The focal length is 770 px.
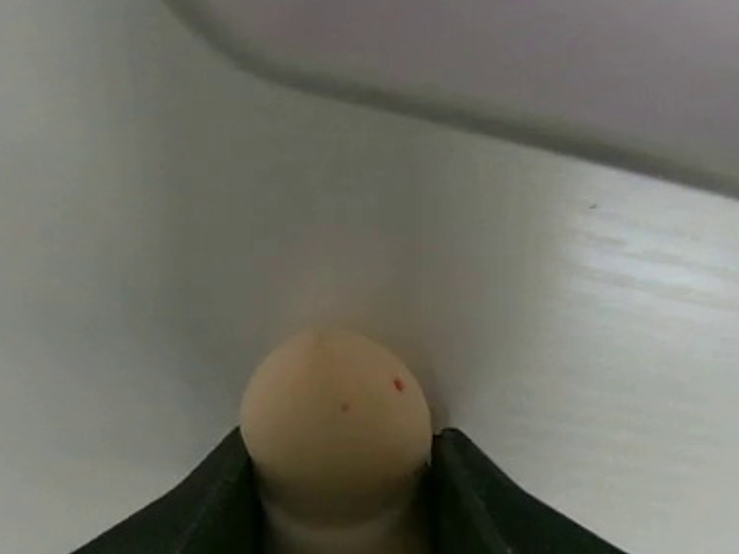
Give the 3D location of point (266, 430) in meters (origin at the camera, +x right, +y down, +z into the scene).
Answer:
(-0.017, 0.025, 0.122)

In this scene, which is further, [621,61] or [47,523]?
[47,523]

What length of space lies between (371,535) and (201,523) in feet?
0.134

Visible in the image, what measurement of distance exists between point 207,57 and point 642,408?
9.8 cm

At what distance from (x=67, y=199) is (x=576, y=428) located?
0.333 feet

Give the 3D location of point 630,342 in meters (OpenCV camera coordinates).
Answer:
(0.046, 0.012, 0.135)

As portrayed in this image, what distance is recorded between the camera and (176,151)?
0.122 m

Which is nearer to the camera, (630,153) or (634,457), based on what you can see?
(630,153)

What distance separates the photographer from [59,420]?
0.519 ft

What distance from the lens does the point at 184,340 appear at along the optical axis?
143 mm

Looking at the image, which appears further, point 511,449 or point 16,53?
point 511,449

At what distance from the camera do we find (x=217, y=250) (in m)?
0.132

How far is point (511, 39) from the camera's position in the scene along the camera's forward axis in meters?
0.109

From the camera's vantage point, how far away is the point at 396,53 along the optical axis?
0.365ft

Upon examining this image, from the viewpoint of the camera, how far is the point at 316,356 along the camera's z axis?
0.405 feet

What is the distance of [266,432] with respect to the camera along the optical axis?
0.122 meters

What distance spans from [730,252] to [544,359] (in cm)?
3.6

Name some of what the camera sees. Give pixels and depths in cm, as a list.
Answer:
- peach sponge (334, 406): 12.0 cm
- white box (601, 26): 10.7 cm
